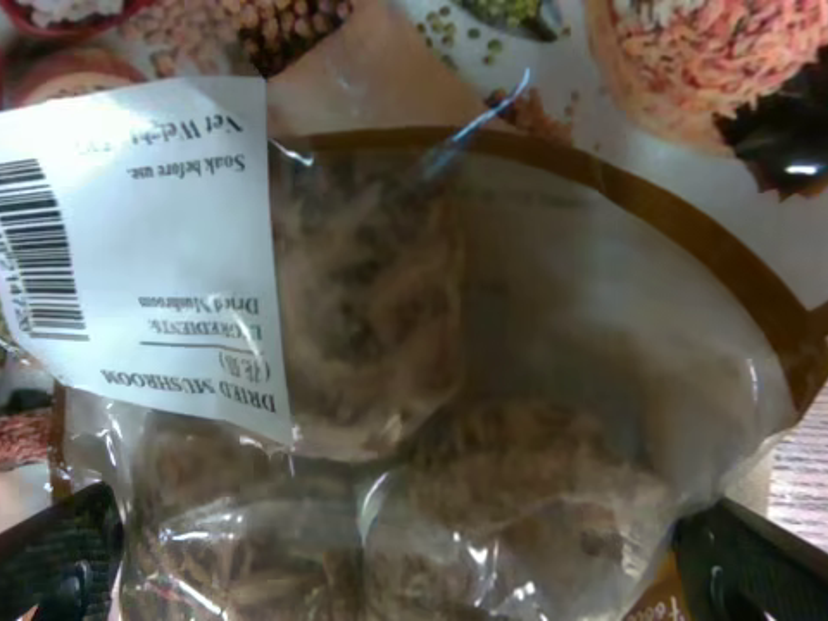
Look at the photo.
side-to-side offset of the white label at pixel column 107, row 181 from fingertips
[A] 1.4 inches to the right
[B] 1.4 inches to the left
[B] 1.4 inches to the left
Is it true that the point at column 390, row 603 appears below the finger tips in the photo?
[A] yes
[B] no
[A] yes
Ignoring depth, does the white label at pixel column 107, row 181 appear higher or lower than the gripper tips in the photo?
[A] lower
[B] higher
[B] higher
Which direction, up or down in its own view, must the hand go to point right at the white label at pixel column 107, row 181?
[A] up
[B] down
[A] up
